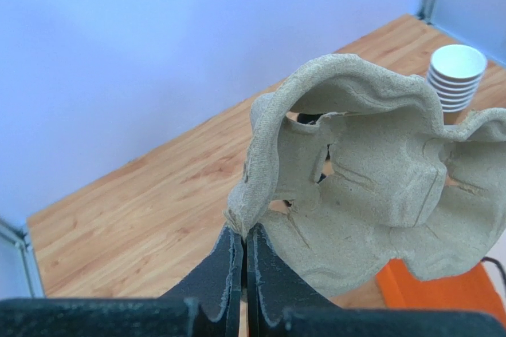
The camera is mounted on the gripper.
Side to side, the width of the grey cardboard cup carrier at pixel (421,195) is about 9 centimetres.
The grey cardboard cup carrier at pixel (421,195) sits 16 centimetres from the camera.
